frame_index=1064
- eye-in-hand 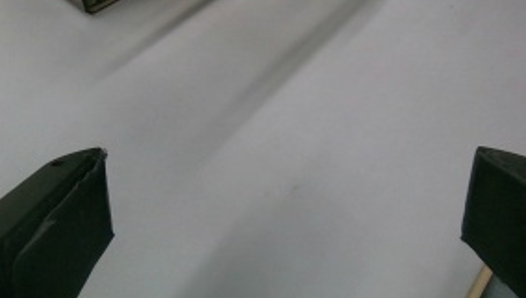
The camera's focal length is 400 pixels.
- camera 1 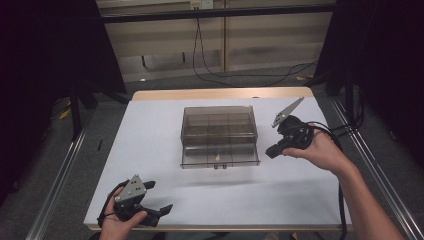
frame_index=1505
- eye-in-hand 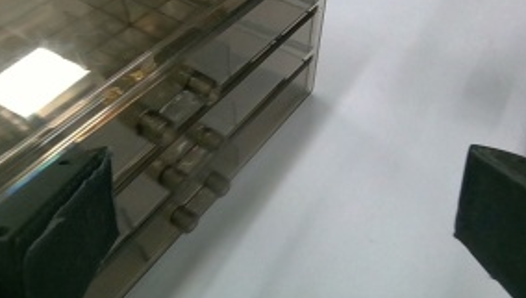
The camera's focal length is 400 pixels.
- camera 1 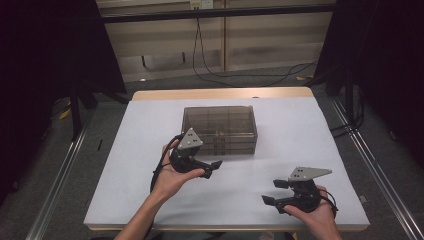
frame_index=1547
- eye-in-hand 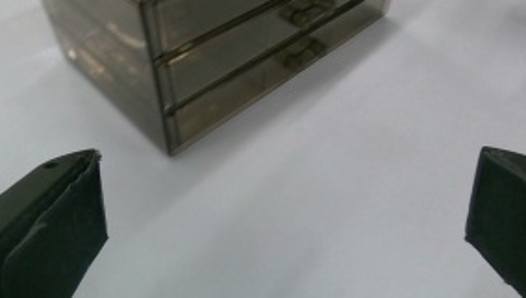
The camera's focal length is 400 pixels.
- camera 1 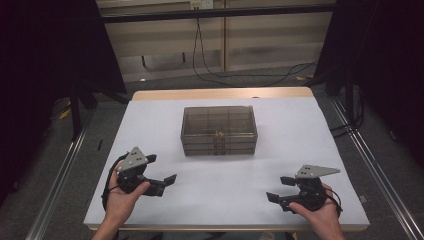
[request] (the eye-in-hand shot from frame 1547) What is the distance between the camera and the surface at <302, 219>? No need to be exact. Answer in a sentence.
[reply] The camera's distance to the surface at <302, 219> comes out to 22 cm.
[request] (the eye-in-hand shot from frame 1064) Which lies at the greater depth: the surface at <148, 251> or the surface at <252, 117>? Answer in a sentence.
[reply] Of the surface at <148, 251> and the surface at <252, 117>, the more remote from the camera is the surface at <252, 117>.
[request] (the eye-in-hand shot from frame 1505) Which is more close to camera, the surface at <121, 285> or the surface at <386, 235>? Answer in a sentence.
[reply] Looking at the surface at <121, 285> and the surface at <386, 235>, the camera sits closer to the surface at <121, 285>.
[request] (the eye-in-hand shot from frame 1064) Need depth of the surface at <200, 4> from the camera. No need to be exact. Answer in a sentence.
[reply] The surface at <200, 4> appears at a camera distance of 23 cm.
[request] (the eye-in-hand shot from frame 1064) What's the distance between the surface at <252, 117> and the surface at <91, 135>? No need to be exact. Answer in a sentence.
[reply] The Euclidean distance from the surface at <252, 117> to the surface at <91, 135> measures 7 cm.
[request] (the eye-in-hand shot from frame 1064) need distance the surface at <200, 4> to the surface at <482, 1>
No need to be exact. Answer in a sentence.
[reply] In the real scene, the surface at <200, 4> and the surface at <482, 1> are separated by 17 cm, point to point.
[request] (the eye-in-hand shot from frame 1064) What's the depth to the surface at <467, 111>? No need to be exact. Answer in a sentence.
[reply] From the look of it, the surface at <467, 111> is 20 cm from the camera.
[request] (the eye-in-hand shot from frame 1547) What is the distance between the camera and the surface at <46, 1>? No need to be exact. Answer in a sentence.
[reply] Along the camera's viewing axis, the surface at <46, 1> is 25 cm out.
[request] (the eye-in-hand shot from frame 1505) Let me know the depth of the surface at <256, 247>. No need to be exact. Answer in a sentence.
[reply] The z-distance from the camera to the surface at <256, 247> is 21 cm.
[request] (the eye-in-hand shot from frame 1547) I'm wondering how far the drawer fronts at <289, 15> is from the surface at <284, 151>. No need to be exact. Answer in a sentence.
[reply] Going straight from the surface at <284, 151> to the drawer fronts at <289, 15> covers 8 cm.
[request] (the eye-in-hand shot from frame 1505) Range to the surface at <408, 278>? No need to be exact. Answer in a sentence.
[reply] The surface at <408, 278> sits 20 cm from the camera.
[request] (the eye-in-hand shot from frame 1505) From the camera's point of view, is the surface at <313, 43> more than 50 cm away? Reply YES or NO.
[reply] NO
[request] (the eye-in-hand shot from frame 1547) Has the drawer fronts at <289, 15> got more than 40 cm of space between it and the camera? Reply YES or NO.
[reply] NO
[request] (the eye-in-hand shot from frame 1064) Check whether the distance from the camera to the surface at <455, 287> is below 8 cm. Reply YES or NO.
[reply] NO
